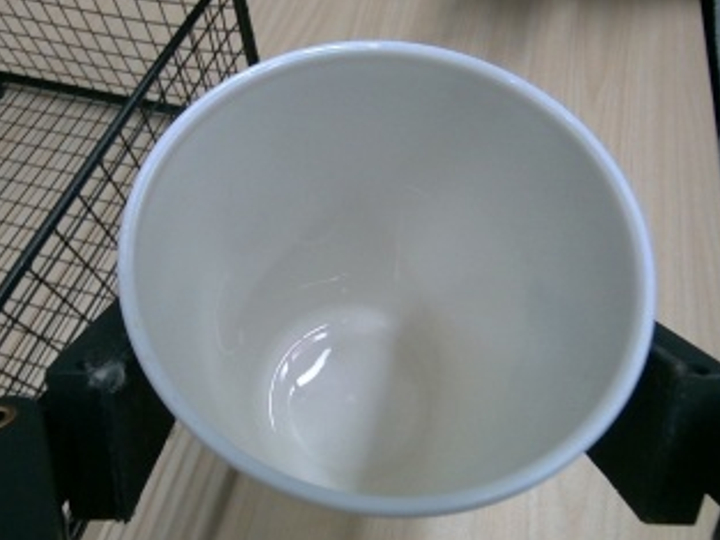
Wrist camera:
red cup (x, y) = Not in frame.
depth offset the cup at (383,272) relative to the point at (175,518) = -7 centimetres.
